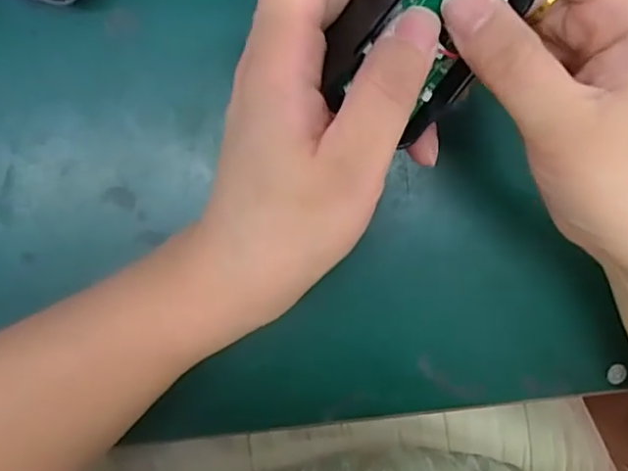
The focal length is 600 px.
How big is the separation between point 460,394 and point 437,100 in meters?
0.161

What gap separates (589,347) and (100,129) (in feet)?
0.841

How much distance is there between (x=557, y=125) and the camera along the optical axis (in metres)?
0.178

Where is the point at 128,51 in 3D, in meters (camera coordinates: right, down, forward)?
(-0.080, -0.080, 0.269)

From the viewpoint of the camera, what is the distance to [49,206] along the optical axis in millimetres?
276

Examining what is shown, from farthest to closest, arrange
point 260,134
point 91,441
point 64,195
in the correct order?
point 64,195 → point 91,441 → point 260,134

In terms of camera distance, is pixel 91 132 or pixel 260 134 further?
pixel 91 132

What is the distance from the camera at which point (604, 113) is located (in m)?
0.175

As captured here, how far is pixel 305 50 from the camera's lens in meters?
0.173

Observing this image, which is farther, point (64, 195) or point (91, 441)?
point (64, 195)

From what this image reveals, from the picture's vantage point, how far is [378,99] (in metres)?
0.171

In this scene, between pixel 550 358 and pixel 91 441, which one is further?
pixel 550 358

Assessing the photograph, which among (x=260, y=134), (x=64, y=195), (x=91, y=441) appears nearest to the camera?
(x=260, y=134)

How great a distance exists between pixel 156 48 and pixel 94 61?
27 mm

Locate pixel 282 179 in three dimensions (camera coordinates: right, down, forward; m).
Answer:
(-0.008, -0.016, 0.173)

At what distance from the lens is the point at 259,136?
174 millimetres

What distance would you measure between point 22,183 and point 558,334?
0.865ft

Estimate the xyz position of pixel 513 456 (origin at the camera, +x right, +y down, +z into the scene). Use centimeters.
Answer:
(10.5, 11.6, 30.7)

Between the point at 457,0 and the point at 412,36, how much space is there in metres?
0.018

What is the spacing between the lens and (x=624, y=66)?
176mm

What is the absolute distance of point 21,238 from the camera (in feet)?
0.908

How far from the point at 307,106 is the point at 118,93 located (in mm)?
131

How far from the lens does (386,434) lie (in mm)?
298
